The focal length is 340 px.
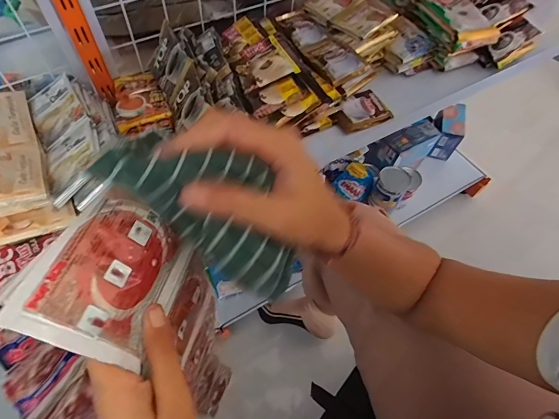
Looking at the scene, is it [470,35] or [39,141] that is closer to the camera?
[39,141]

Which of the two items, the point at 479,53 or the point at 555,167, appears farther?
the point at 555,167

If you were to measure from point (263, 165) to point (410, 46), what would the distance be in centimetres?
56.1

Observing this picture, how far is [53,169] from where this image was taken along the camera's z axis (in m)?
0.45

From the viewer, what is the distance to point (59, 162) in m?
0.45

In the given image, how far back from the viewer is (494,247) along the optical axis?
144.0 centimetres

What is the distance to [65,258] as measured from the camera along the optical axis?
0.557 ft

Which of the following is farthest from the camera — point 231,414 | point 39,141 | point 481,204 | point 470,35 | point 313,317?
point 481,204

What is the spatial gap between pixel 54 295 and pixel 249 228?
104 millimetres

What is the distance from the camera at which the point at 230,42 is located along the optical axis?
577mm

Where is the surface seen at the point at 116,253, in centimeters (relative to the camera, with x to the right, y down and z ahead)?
(-9.2, 2.5, 18.6)

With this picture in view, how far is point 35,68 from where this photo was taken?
0.70 m

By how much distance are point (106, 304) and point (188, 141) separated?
0.317ft

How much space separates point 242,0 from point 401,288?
0.62 meters

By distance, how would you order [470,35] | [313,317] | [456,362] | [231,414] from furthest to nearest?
1. [231,414]
2. [313,317]
3. [470,35]
4. [456,362]

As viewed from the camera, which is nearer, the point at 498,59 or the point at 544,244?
the point at 498,59

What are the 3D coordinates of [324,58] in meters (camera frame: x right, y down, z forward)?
(0.073, -0.254, 0.581)

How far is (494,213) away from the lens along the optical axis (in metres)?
1.38

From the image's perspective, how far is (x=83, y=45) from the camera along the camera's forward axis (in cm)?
48.2

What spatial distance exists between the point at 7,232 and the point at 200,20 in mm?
443

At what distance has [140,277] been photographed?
193mm

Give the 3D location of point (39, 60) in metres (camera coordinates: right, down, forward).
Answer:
(-0.509, -0.315, 0.692)

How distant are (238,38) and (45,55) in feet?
1.41
